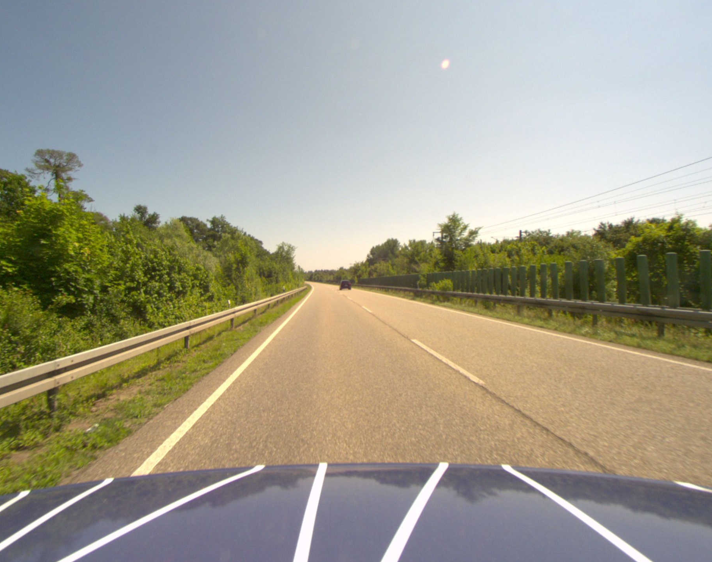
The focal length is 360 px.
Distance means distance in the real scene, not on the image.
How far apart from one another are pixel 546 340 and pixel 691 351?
2.64m

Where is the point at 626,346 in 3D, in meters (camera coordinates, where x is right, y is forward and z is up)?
(5.89, 8.43, -1.44)

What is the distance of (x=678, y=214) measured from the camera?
13.1 m

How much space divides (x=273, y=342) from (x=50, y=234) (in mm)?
6101

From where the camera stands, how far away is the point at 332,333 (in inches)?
444

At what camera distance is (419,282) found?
27268 millimetres

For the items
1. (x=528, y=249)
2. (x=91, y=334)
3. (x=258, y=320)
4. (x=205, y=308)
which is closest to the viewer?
(x=91, y=334)

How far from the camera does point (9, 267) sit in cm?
789

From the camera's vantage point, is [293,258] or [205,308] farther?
[293,258]

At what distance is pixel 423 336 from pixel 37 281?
393 inches

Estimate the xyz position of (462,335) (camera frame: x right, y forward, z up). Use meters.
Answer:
(3.00, 10.59, -1.57)

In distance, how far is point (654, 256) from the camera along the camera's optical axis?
13.0 meters

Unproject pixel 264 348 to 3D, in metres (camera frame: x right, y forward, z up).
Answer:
(-2.35, 8.87, -1.73)

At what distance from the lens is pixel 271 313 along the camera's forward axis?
18062 mm

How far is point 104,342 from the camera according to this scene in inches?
363

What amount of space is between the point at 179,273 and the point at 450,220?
22789 mm

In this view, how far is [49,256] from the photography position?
7.66 metres

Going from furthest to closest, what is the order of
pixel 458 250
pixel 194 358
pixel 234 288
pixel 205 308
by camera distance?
pixel 458 250, pixel 234 288, pixel 205 308, pixel 194 358

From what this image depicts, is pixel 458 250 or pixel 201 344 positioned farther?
pixel 458 250

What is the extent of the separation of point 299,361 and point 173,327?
633cm

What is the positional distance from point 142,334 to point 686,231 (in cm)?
1775

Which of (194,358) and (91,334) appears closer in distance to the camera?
(194,358)

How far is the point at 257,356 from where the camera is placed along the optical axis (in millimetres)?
7925
